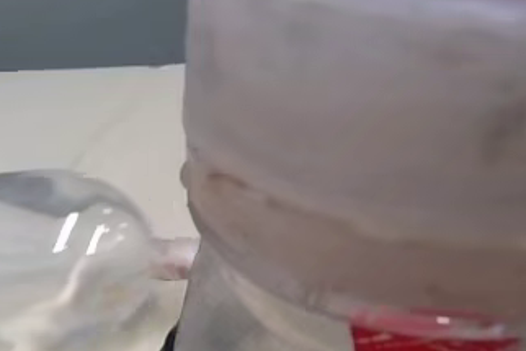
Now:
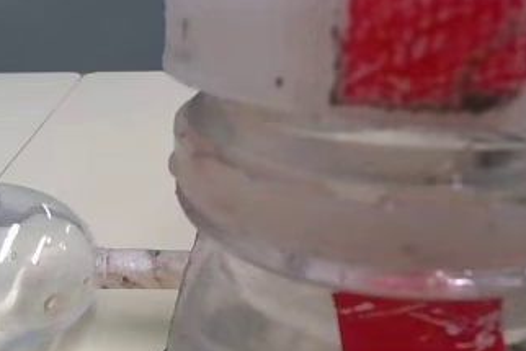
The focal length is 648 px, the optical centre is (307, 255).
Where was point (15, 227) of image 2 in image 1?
[73, 217]
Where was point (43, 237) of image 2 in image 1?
[99, 227]
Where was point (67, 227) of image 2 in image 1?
[124, 217]
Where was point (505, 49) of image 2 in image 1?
moved
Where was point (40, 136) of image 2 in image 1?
[108, 127]
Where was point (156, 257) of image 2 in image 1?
hidden
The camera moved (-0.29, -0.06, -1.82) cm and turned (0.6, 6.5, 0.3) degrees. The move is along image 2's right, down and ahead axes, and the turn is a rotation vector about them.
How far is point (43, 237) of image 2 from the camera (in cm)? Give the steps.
Same point in image 1: (99, 227)
Lens distortion: small
With the camera's turn undone = (99, 227) rotated by (-0.6, -6.5, -0.3) degrees = (14, 234)
Parallax in x = 14 - 43 = -29 px
Pixels from centre = 14 - 307 = -293 px
Depth = (focal length * move right - pixels from centre * move ahead) / parallax = (648 * (-0.29) - (-293) * (-1.82)) / (-29) = (-187.92 - 533.26) / (-29) = -721.18 / (-29) = 24.9 cm
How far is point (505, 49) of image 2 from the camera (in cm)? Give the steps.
Same point in image 1: it moved, so can't triangulate
Depth by eye ~ 8.6 cm
